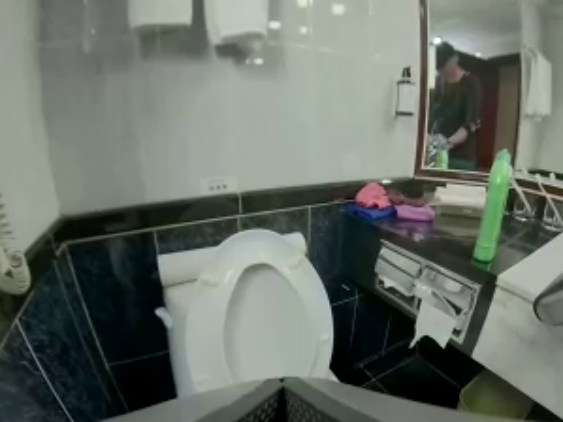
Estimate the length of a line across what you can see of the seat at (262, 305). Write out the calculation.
Physical span ≈ 31.1 cm
Endpoints: (189, 314), (326, 298)
Span in the image = √((326 − 189)² + (314 − 298)²) = 138 px
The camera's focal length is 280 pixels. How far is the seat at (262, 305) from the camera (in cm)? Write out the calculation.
Depth = focal length × physical span ÷ span in the image = 280 × 31.1 ÷ 138 = 63.1 cm
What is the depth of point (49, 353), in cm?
40.1
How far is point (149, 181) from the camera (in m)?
0.652
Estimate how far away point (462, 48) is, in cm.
90.5
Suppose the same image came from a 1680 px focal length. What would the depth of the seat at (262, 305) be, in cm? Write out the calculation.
Depth = focal length × physical span ÷ span in the image = 1680 × 31.1 ÷ 138 = 378.6 cm
